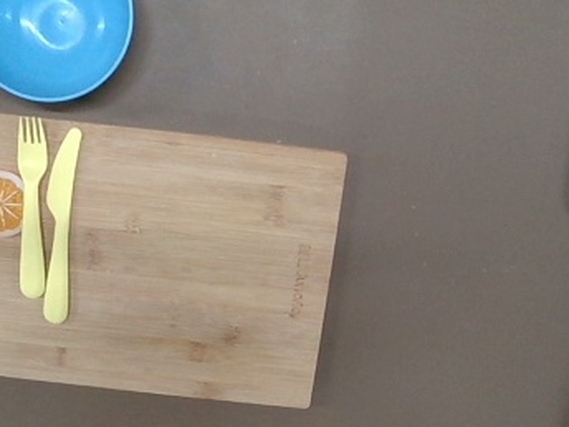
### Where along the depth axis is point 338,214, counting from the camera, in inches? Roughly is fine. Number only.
22

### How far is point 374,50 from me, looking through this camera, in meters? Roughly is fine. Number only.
0.57

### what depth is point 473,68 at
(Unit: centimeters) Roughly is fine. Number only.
58

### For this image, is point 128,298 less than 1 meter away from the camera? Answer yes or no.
yes

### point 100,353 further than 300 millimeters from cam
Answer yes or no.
yes

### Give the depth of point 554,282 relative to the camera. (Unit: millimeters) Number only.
624

